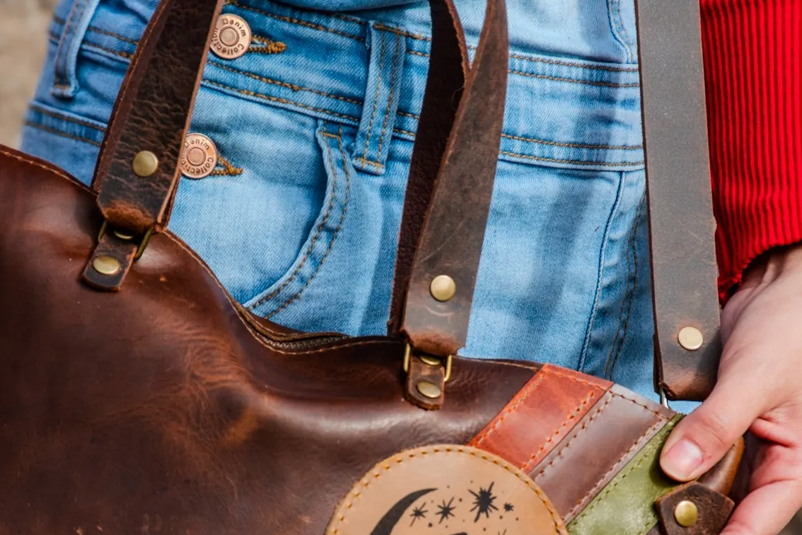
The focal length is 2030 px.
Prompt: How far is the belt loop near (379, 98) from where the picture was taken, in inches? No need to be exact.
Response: 31

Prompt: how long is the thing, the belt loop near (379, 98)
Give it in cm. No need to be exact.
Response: 6

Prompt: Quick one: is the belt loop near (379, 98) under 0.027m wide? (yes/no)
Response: yes

